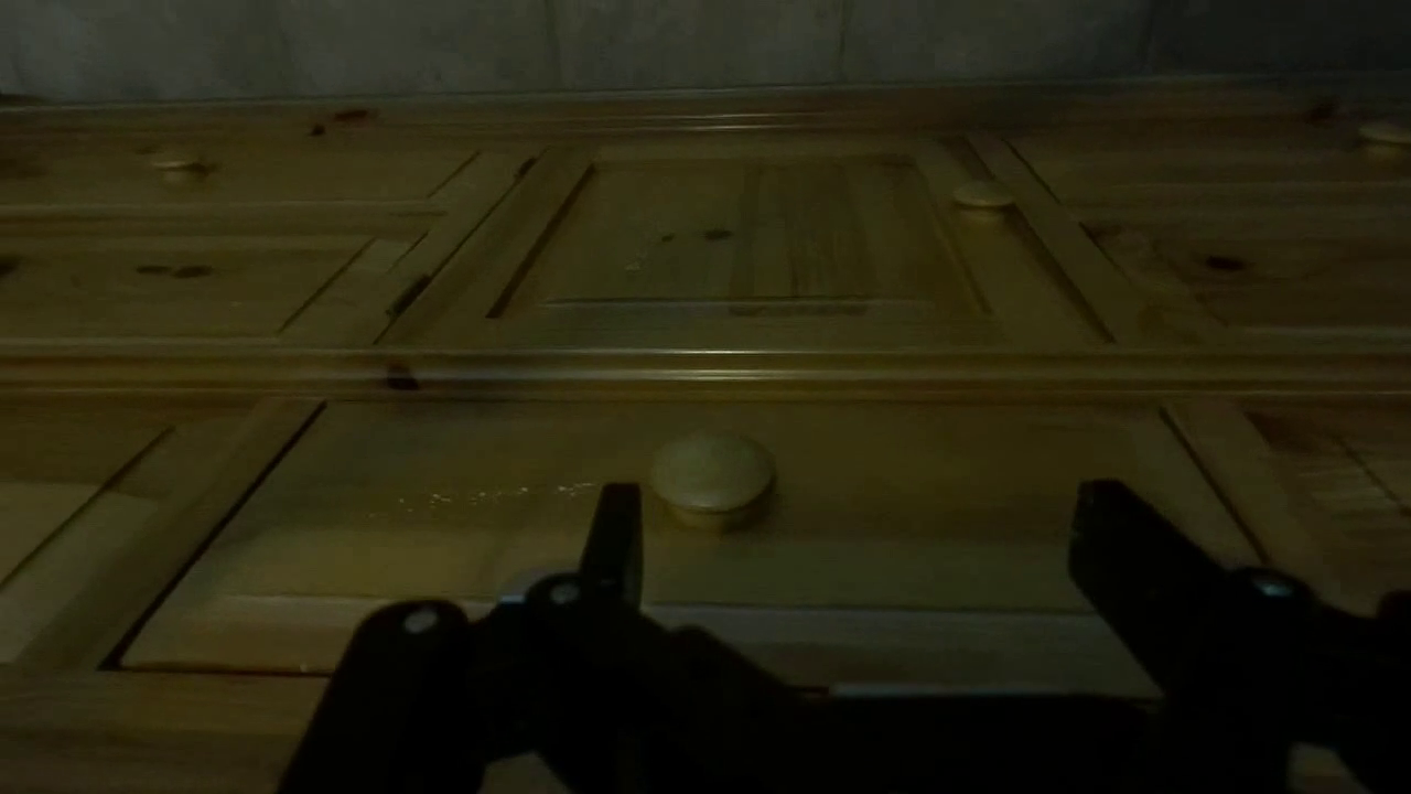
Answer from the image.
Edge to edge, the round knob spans 0.05 meters.
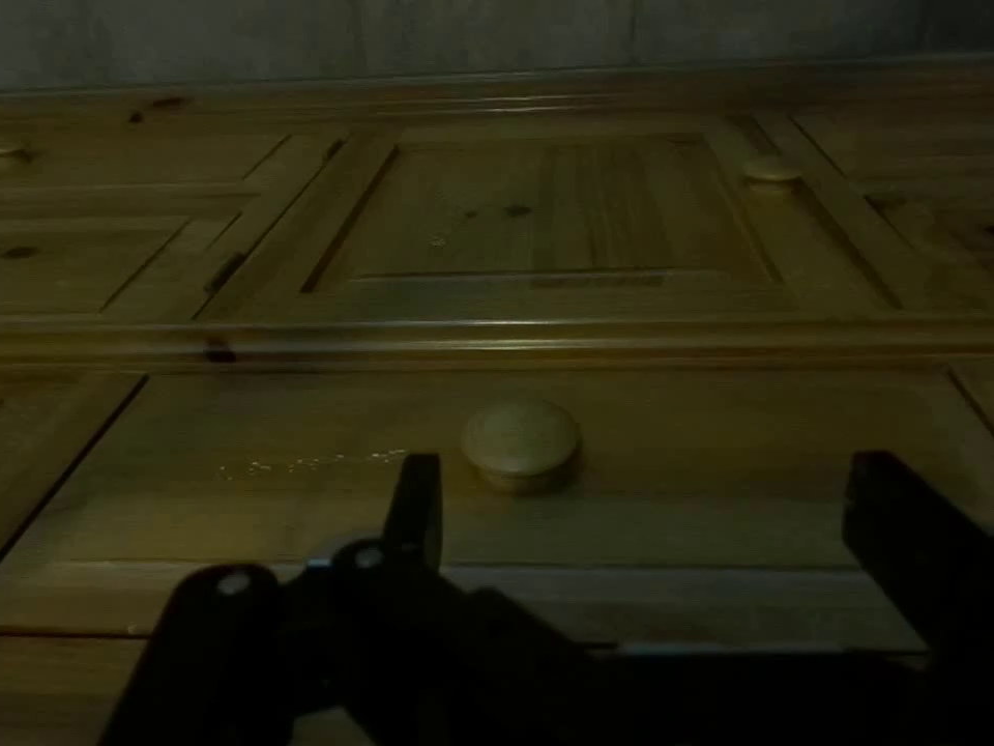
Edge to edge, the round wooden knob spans 0.05 meters.
